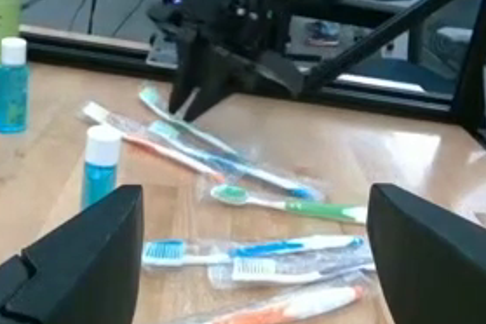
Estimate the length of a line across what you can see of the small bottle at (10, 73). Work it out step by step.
Physical size ≈ 9.3 cm
Endpoints: (10, 37), (10, 133)
Apparent size = 133 − 37 = 96 px
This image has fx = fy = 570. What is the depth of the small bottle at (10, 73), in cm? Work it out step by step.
Depth = focal length × physical size / apparent size = 570 × 9.3 / 96 = 55.2 cm
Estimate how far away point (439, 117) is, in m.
0.763
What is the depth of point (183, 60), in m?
0.572
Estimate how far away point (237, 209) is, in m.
0.474
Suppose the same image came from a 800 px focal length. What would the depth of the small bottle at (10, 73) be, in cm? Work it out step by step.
Depth = focal length × physical size / apparent size = 800 × 9.3 / 96 = 77.5 cm
